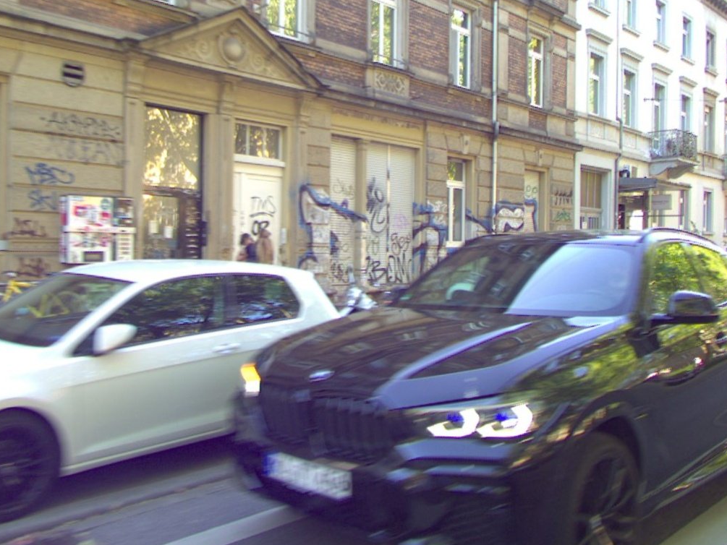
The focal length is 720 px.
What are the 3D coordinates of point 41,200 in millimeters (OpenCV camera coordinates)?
(-4869, -1040, 10302)

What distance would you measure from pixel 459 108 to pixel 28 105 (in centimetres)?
1145

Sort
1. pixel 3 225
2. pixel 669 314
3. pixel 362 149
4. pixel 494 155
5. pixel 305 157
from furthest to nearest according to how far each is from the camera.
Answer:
pixel 494 155 > pixel 362 149 > pixel 305 157 > pixel 3 225 > pixel 669 314

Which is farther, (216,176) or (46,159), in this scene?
(216,176)

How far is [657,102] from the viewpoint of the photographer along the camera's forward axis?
28.7m

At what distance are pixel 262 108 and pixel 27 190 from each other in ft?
16.5

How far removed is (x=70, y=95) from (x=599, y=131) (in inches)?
732

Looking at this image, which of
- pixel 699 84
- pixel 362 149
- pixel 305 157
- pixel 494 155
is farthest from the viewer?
pixel 699 84

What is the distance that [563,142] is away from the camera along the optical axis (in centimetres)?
2250

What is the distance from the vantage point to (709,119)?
33.2m

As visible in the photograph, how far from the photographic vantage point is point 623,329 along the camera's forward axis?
3.85 metres

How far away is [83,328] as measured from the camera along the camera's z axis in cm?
447

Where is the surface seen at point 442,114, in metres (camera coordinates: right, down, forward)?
(1.87, -3.71, 17.83)

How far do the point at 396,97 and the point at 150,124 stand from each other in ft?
18.6

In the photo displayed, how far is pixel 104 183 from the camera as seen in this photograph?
11.1 meters

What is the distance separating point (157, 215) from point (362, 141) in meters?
5.63

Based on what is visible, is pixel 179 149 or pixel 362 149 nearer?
pixel 179 149

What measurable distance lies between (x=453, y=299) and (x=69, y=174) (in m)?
7.80

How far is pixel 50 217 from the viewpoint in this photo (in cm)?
1041

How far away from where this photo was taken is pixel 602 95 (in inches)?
990

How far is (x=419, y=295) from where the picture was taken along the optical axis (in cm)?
506

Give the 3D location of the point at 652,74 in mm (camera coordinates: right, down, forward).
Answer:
(10611, -7128, 28339)

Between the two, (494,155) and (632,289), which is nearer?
(632,289)
